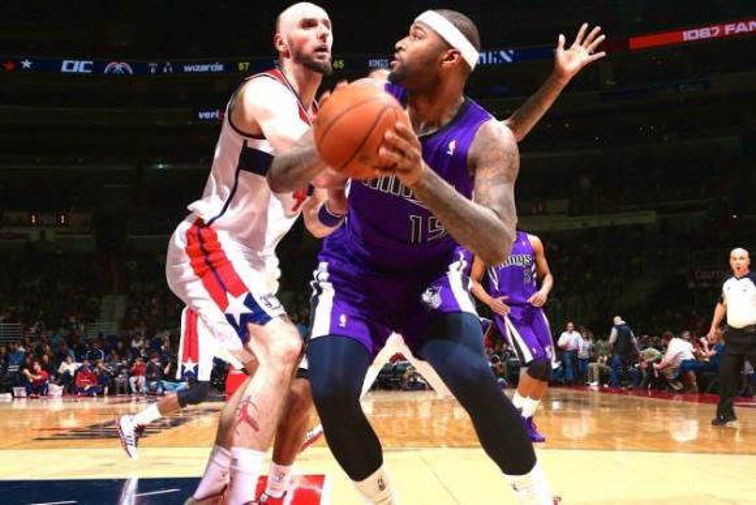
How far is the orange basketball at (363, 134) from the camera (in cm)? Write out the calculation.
Endpoints: (359, 79), (358, 179)
Actual span ≈ 29.4 cm
Span in the image = √((359 - 358)² + (179 - 79)²) = 100 px
Focal length ≈ 850 px
Distance from the camera = focal length · actual span / span in the image = 850 · 29.4 / 100 = 249.9 cm
